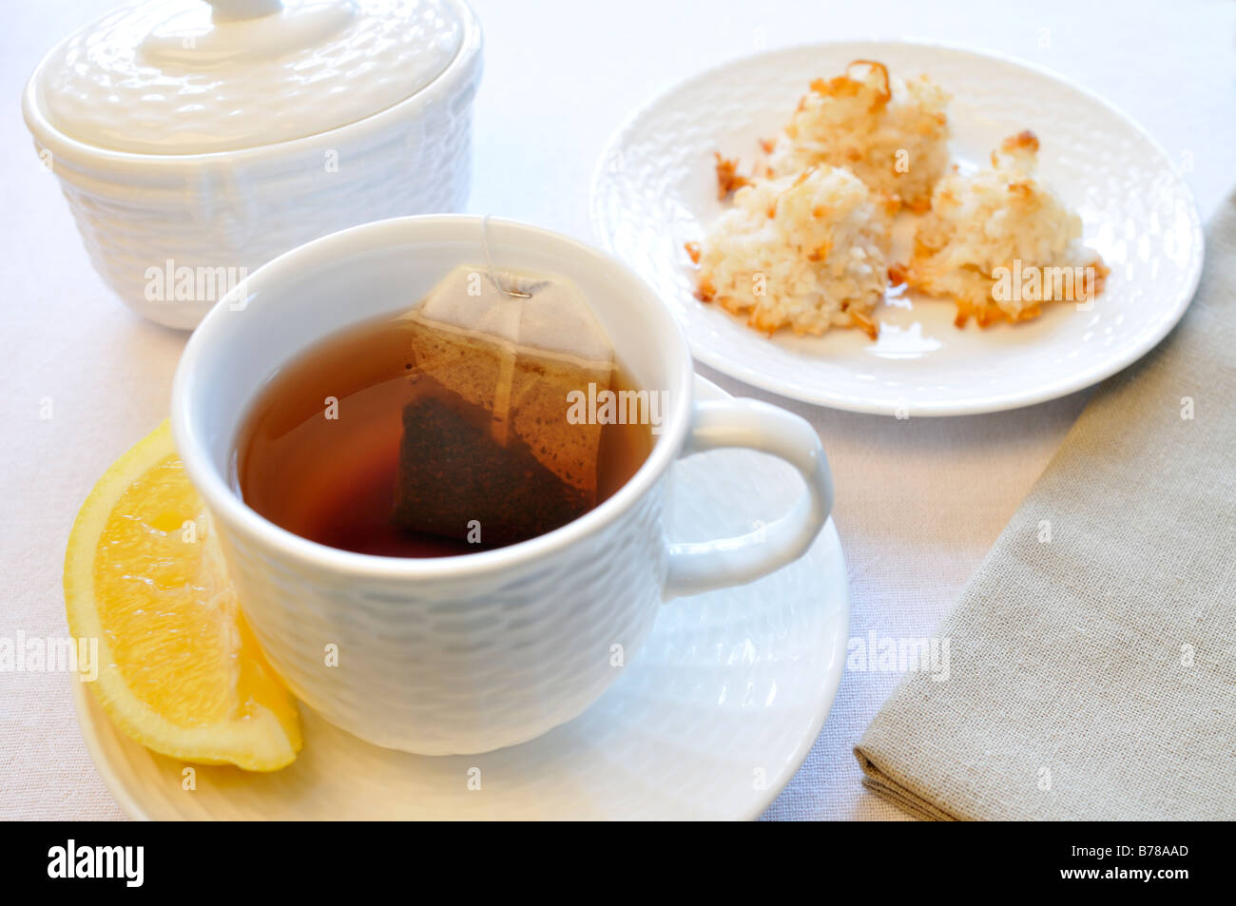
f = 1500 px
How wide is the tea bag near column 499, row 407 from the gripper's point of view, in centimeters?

3.6 cm

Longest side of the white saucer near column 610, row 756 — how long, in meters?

0.133 m

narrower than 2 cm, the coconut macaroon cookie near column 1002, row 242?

No

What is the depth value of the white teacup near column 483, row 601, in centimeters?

23.4 cm

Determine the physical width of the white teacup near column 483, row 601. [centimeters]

9.1 cm

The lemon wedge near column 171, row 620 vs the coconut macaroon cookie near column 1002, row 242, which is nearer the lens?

The lemon wedge

